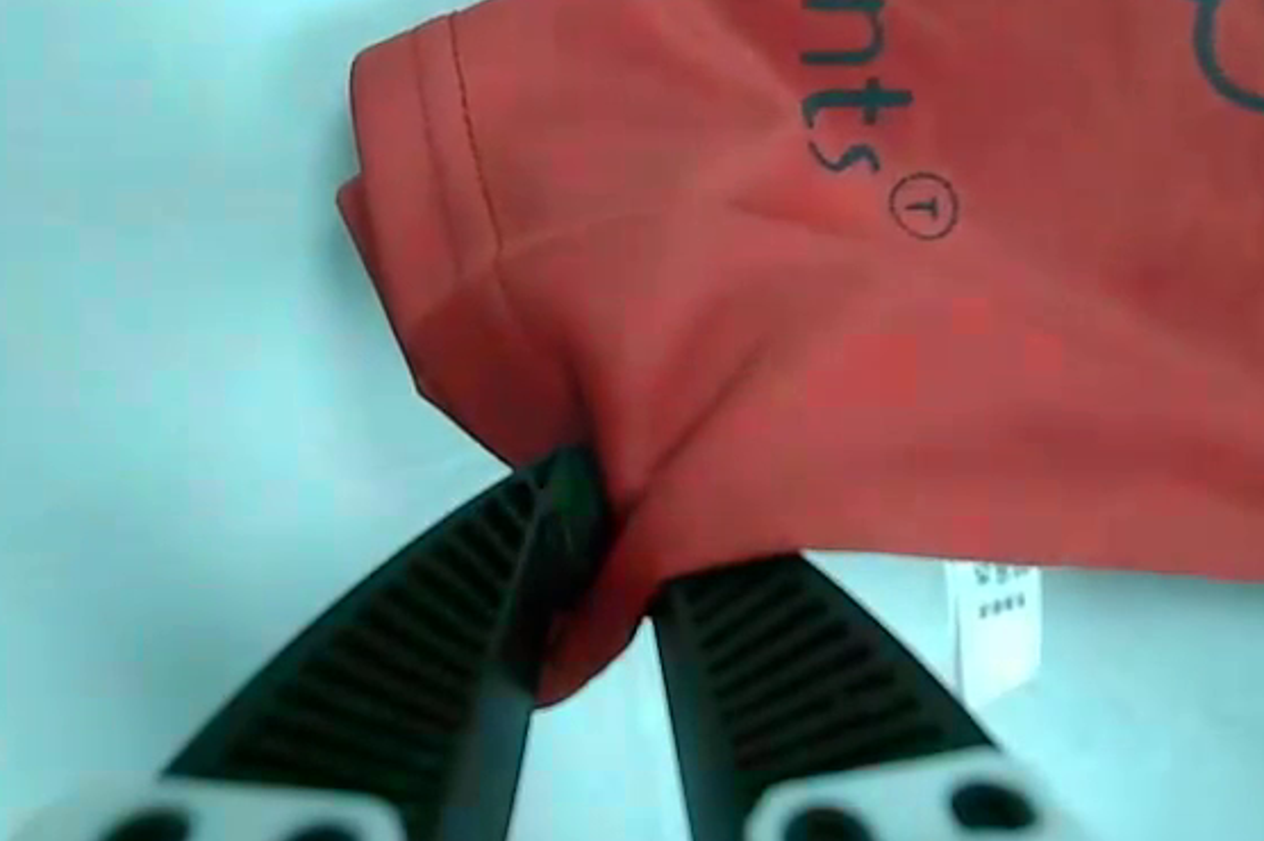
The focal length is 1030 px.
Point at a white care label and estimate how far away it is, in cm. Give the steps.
Pixel: (992, 614)
Endpoints: (953, 635), (1040, 635)
Apparent size = 1040 - 953 = 87 px
Physical size: about 1.7 cm
Depth = focal length * physical size / apparent size = 1030 * 1.7 / 87 = 20.1 cm
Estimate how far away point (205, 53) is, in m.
0.174
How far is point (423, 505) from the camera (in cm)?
20.4
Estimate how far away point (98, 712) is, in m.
0.222
